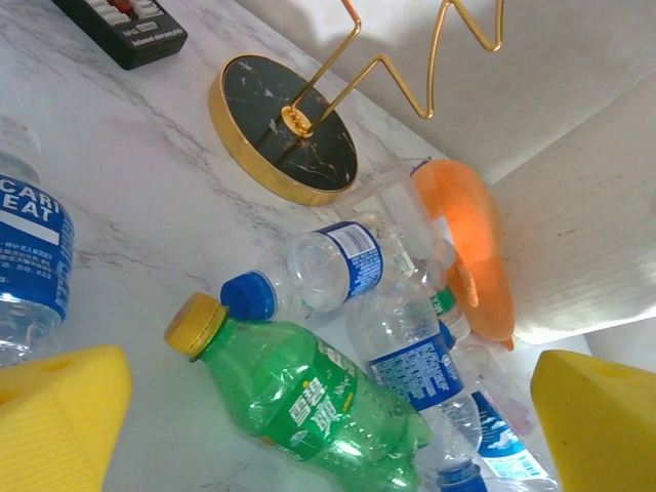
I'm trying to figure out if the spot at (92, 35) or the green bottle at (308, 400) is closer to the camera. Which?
green bottle at (308, 400)
